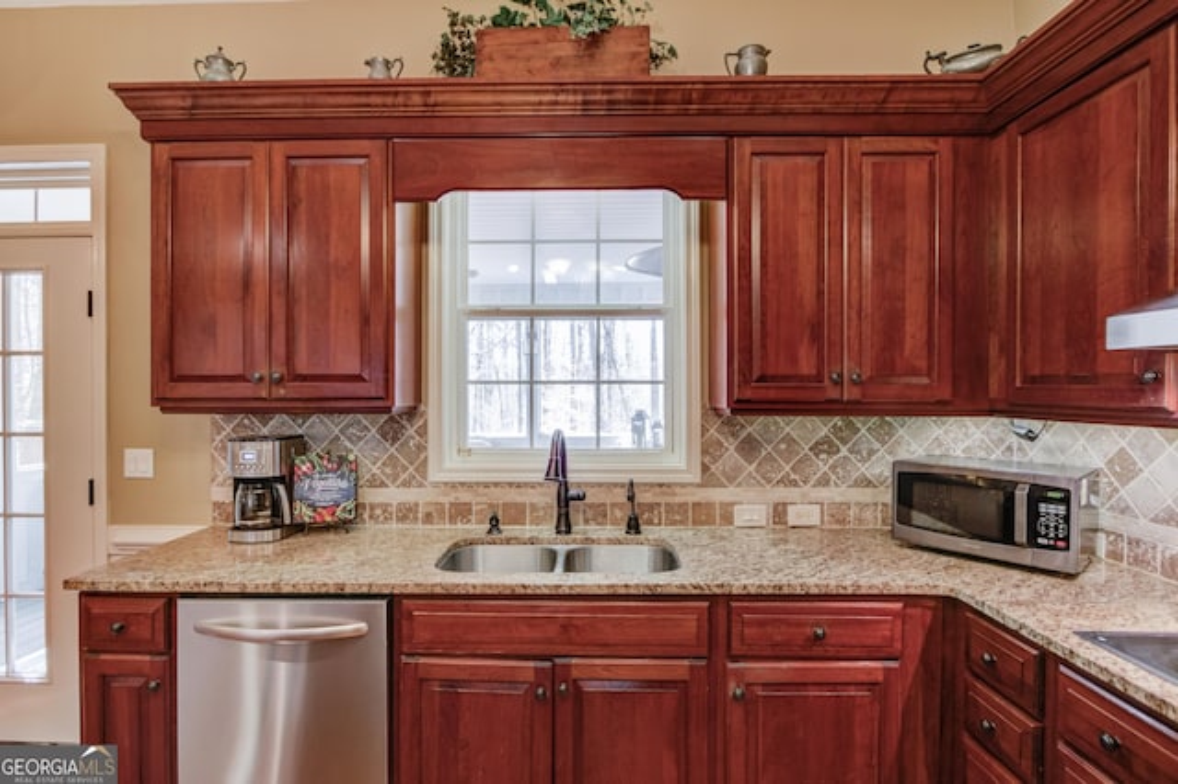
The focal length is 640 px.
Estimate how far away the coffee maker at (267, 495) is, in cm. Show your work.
Endpoints: (267, 435), (267, 542)
Real span ≈ 38.1 cm
Apparent span = 542 − 435 = 107 px
Distance = focal length × real span / apparent span = 640 × 38.1 / 107 = 227.9 cm
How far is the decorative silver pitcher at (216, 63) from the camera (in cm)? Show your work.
Endpoints: (193, 63), (246, 64)
Real span ≈ 18.3 cm
Apparent span = √((246 − 193)² + (64 − 63)²) = 53 px
Distance = focal length × real span / apparent span = 640 × 18.3 / 53 = 221.0 cm
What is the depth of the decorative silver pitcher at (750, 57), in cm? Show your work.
Endpoints: (723, 59), (768, 59)
Real span ≈ 14.7 cm
Apparent span = 768 − 723 = 45 px
Distance = focal length × real span / apparent span = 640 × 14.7 / 45 = 209.1 cm
